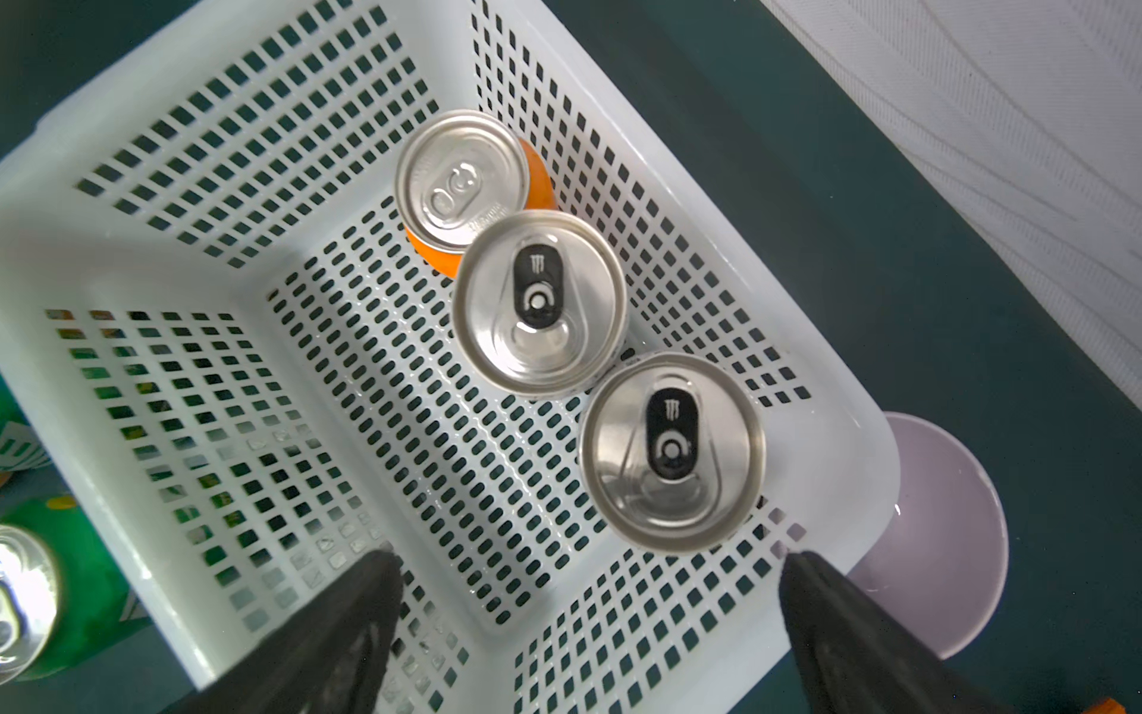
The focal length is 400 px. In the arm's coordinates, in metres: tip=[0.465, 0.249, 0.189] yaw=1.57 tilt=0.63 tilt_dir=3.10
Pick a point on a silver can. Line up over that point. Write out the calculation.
Silver can: at (672, 437)
Going straight down, the gripper lands at: (575, 478)
Gap right in the picture ≈ 0.026 m
Gap up in the picture ≈ 0.030 m
Picture right, in the arm's axes = (cos(yaw), sin(yaw)) = (cos(1.57), sin(1.57)) = (0.001, 1.000)
Picture up, in the arm's axes = (-sin(yaw), cos(yaw)) = (-1.000, 0.001)
Move = gap right × picture right + gap up × picture up = 0.026 × (0.001, 1.000) + 0.030 × (-1.000, 0.001) = (-0.030, 0.026) m
Goal = tip + move = (0.465, 0.249) + (-0.030, 0.026) = (0.435, 0.275) m
Distance to move = √((-0.030)² + 0.026²) = 0.040 m
Lined up before the move (within 0.02 m)? 0.040 ≥ 0.02, so no
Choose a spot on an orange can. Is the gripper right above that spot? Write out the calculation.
Orange can: at (470, 172)
Going straight down, the gripper lands at: (575, 478)
Gap right in the picture ≈ -0.045 m
Gap up in the picture ≈ 0.126 m
Picture right, in the arm's axes = (cos(yaw), sin(yaw)) = (cos(1.57), sin(1.57)) = (0.001, 1.000)
Picture up, in the arm's axes = (-sin(yaw), cos(yaw)) = (-1.000, 0.001)
Move = gap right × picture right + gap up × picture up = -0.045 × (0.001, 1.000) + 0.126 × (-1.000, 0.001) = (-0.126, -0.045) m
Goal = tip + move = (0.465, 0.249) + (-0.126, -0.045) = (0.339, 0.204) m
Distance to move = √((-0.126)² + (-0.045)²) = 0.134 m
Lined up (within 0.02 m)? 0.134 ≥ 0.02, so no
